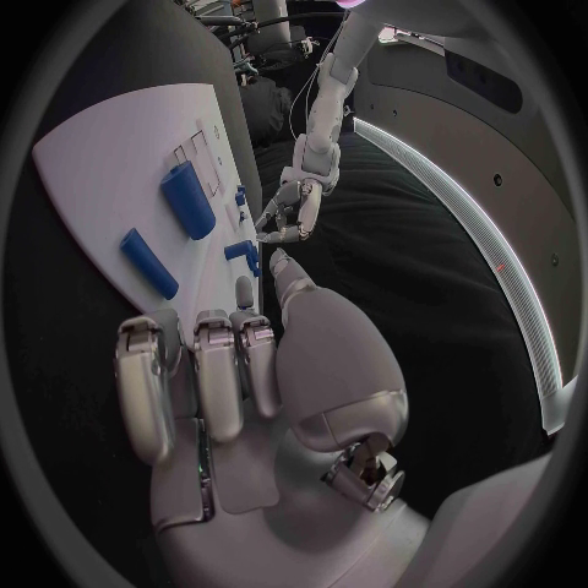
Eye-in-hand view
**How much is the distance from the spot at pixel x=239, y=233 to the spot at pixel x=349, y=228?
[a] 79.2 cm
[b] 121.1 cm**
a

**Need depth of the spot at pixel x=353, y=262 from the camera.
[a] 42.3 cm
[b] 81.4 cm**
b

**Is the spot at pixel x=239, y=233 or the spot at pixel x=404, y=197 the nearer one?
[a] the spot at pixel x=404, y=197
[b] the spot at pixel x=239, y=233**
b

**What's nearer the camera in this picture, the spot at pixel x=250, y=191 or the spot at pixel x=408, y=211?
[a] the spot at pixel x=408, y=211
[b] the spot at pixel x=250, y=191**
b

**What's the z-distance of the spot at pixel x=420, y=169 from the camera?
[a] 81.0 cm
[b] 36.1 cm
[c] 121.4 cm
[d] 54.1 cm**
c

